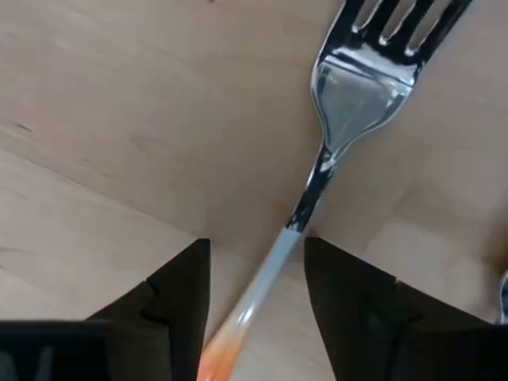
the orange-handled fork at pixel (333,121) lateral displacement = 0.8 in right
